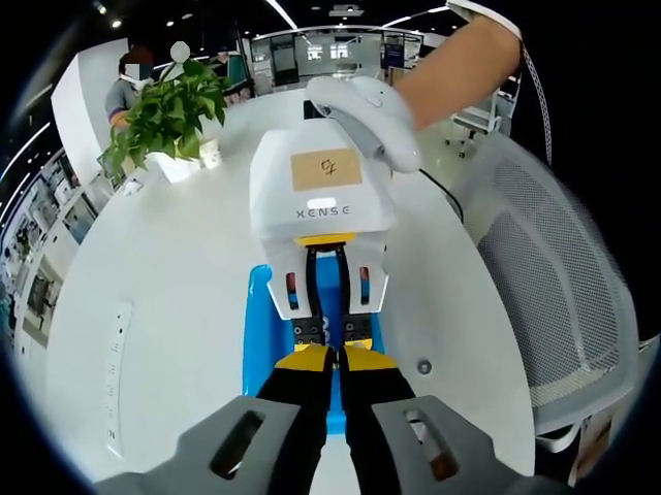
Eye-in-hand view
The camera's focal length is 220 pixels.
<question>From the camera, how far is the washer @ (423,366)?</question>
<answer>Approximately 191 mm</answer>
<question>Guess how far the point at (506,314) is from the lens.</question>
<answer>Approximately 211 mm</answer>
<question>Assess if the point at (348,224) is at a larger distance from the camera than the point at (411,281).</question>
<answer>No</answer>
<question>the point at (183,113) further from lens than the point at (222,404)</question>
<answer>Yes</answer>
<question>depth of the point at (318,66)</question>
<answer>Approximately 3809 mm</answer>
